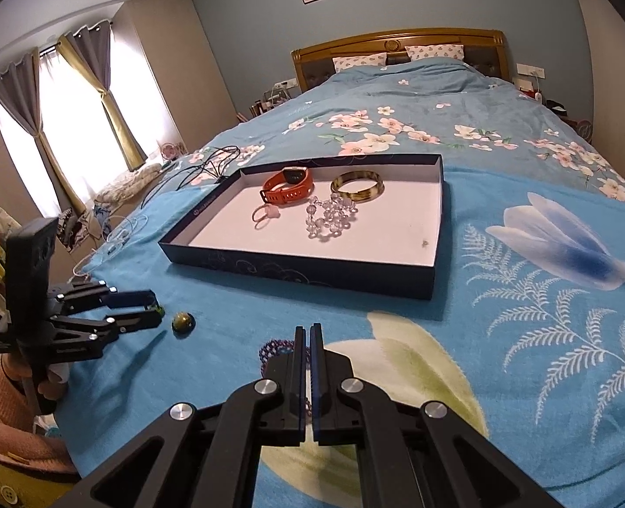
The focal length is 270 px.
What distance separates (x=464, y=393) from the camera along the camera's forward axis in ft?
0.380

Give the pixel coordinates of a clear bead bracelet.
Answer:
(330, 219)

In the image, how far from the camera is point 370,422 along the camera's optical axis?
0.063 meters

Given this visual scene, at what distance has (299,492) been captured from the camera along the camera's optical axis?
0.323ft

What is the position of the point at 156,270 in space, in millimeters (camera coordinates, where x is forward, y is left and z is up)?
(303, 200, -19)

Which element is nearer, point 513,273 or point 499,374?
point 499,374

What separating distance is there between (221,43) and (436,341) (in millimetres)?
3207

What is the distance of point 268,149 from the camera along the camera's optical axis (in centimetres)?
69.1

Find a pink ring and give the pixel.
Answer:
(263, 214)

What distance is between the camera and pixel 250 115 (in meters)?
2.685

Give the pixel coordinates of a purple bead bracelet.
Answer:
(275, 351)

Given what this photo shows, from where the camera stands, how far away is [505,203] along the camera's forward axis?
0.222 metres

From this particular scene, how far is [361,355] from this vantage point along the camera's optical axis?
15.6 cm

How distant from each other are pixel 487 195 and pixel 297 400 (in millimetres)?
273

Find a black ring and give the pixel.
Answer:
(183, 322)

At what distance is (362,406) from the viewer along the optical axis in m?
0.069

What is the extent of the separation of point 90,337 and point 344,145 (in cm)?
58.0

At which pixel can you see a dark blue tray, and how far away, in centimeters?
[304,274], 20.8 centimeters

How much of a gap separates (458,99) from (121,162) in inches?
107.78

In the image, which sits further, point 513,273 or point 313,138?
point 313,138

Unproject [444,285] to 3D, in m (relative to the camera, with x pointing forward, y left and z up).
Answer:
(0.178, -0.096, -0.022)

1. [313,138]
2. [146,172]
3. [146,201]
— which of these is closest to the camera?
[313,138]

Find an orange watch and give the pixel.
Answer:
(288, 184)
